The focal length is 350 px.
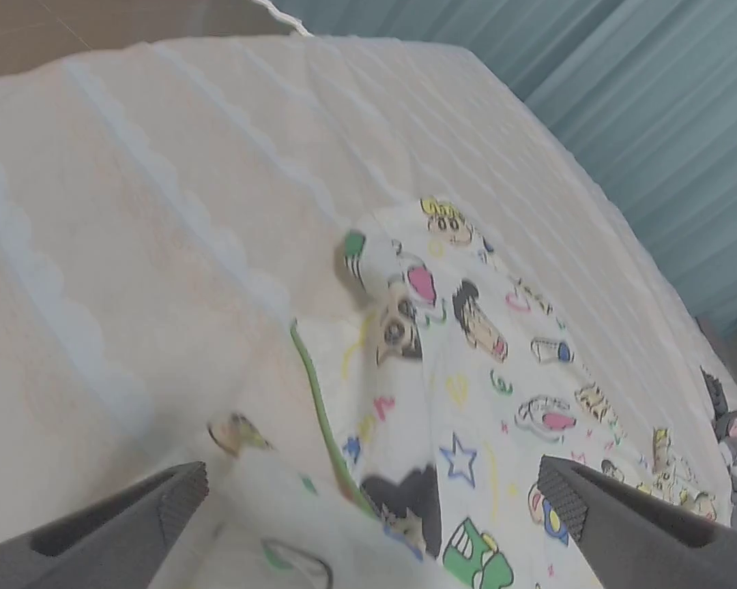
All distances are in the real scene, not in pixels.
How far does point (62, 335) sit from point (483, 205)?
0.357 metres

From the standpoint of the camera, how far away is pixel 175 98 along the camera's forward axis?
0.193 m

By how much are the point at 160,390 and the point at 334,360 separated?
0.073 meters

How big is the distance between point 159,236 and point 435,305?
0.151m

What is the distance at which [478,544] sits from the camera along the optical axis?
0.468ft

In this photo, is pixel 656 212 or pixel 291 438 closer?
pixel 291 438

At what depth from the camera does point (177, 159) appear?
171 millimetres

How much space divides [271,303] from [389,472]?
9.0cm

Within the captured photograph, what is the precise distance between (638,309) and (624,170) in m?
0.976

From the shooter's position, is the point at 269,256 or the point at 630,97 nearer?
the point at 269,256

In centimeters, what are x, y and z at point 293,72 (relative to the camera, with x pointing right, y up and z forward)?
(-7.0, 20.4, 28.8)

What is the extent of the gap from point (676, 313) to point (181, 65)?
1.242 m

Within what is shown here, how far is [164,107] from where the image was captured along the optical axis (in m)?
0.184

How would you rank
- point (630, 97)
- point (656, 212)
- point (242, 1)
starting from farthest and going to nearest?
point (242, 1)
point (656, 212)
point (630, 97)

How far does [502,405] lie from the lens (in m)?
0.207

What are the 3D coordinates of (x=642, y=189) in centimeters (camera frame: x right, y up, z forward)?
(111.2, 42.6, 117.7)

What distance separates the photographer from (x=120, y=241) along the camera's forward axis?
0.133 m

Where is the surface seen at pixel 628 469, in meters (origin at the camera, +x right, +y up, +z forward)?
(0.225, -0.152, 0.243)

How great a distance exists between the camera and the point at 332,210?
218 millimetres

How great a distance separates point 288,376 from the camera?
14.7 cm

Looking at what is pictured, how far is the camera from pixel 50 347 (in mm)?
98

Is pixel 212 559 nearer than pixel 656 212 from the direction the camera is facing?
Yes

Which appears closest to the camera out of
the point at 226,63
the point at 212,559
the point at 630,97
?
the point at 212,559
